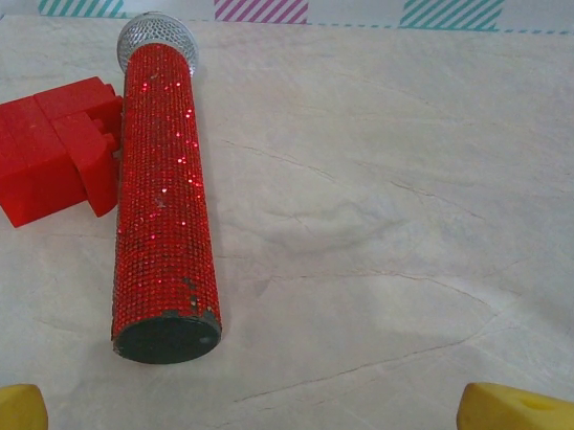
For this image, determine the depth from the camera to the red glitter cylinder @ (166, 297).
14.0cm
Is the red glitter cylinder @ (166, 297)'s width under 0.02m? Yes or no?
No
